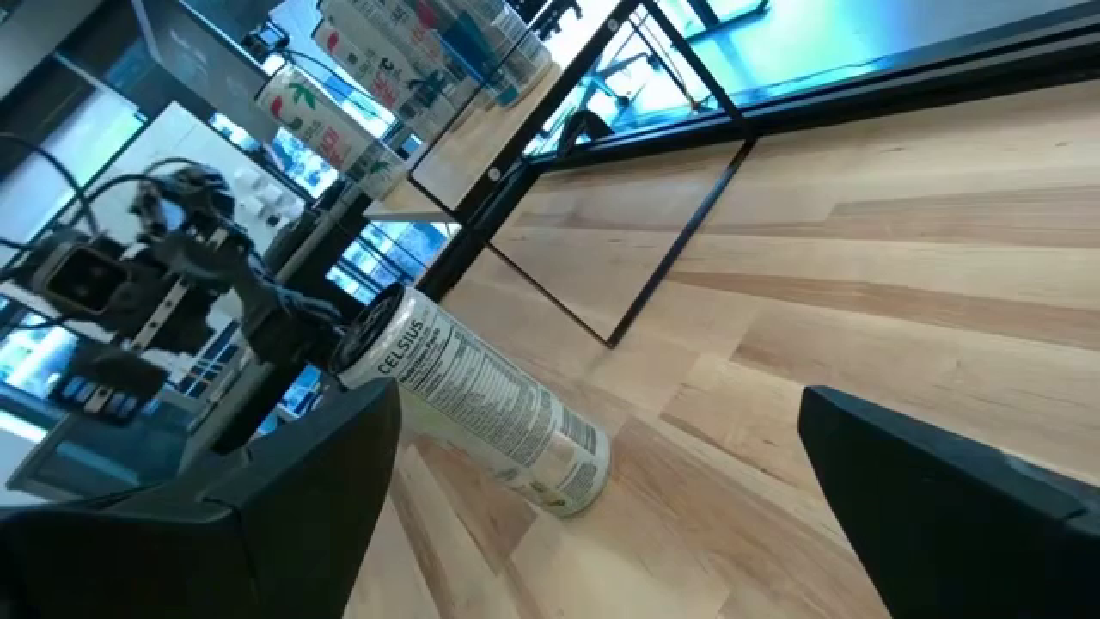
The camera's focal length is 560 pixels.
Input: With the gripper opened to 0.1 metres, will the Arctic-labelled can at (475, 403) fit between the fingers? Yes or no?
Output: yes
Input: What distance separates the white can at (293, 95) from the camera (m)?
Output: 0.549 metres
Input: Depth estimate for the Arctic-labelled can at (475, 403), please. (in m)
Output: 0.270 metres
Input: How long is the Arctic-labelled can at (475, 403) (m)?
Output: 0.158 metres
